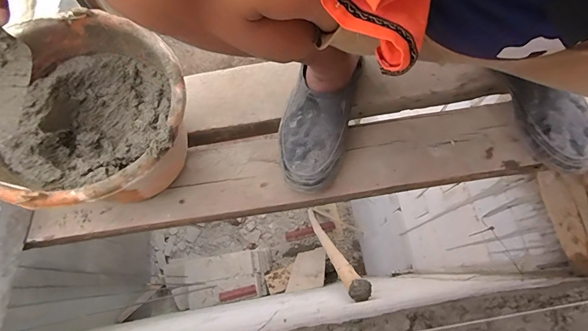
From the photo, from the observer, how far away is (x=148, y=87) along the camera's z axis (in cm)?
55.0

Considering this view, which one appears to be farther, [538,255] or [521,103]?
[538,255]

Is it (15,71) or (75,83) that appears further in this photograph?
(75,83)

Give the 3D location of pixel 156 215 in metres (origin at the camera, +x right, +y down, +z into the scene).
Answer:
(-0.227, 0.082, 0.596)

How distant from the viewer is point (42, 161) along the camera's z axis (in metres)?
0.476

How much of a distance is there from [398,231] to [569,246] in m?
1.351

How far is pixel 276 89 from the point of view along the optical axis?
0.653m

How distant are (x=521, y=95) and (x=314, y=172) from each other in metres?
0.366

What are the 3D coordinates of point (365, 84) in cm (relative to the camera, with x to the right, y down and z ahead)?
(12.4, -14.1, 63.3)

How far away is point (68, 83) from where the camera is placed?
0.535 m

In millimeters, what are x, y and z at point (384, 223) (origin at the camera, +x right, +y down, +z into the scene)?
(593, 379, 2378)

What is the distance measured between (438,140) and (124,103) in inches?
20.13

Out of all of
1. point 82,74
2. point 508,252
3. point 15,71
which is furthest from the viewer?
point 508,252

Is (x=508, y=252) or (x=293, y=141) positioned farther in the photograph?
(x=508, y=252)

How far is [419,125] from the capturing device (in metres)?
0.624

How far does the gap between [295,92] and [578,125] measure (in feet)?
1.453

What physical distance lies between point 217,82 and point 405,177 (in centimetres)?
37.4

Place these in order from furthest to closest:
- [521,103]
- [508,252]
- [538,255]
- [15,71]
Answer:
[508,252], [538,255], [521,103], [15,71]

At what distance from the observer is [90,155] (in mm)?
530

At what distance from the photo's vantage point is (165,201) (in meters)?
0.602

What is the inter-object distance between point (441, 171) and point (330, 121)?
0.201 m

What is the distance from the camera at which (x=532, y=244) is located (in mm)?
905

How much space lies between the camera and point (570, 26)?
23.6cm
